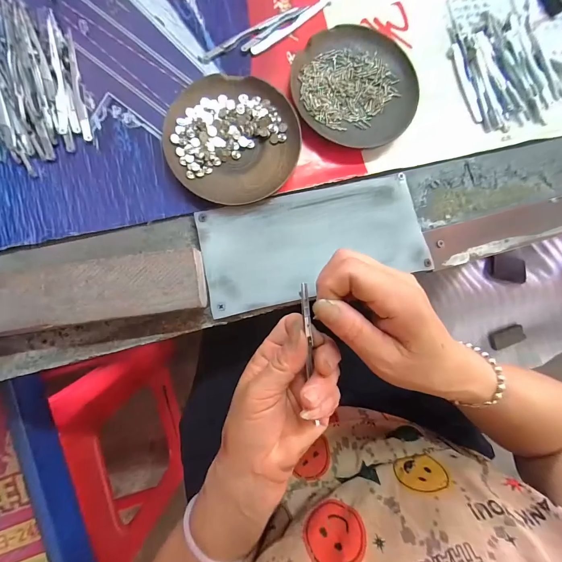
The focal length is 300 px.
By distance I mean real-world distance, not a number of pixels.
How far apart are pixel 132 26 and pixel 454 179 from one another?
0.335 metres

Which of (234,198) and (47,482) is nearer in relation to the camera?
(234,198)

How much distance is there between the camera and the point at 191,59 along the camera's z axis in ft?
0.923

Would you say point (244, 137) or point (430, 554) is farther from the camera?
point (244, 137)

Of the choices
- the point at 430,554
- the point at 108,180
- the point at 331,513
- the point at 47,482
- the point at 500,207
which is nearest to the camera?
the point at 430,554

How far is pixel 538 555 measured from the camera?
0.188 m

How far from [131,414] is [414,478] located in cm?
89.7

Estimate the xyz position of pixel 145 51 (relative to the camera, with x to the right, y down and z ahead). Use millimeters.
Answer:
(-124, -210, 278)

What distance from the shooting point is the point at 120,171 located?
0.267 m

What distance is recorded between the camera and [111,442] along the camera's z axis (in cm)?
87.6

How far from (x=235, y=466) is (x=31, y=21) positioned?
40.7 cm

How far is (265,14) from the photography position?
11.50 inches

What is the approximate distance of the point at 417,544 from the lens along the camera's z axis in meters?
0.213

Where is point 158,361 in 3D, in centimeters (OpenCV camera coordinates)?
(-31.9, 20.9, 79.2)

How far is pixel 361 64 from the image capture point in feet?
0.950

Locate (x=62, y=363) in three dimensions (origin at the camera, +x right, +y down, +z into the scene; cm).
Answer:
(-17.9, 6.8, 25.0)

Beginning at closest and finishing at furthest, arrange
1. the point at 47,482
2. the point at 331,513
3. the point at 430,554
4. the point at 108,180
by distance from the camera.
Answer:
the point at 430,554 < the point at 331,513 < the point at 108,180 < the point at 47,482

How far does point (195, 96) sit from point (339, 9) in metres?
0.174

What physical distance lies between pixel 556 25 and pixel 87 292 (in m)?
0.531

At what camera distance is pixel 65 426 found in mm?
427

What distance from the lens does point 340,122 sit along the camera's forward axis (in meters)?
0.281

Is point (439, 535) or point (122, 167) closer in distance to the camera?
point (439, 535)

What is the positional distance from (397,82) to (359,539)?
386mm
